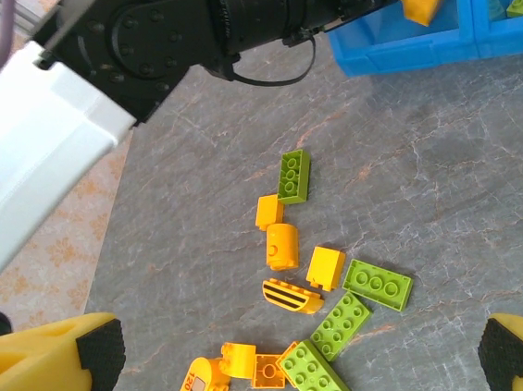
If you kept only the pixel columns with index below width / 2, would the green brick at (385, 287) still be visible? Return JSON.
=> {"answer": "no"}
With pixel columns counted from the left edge, is the centre column minus the green brick at (385, 287)'s column positive or negative? Return JSON.
=> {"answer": "negative"}
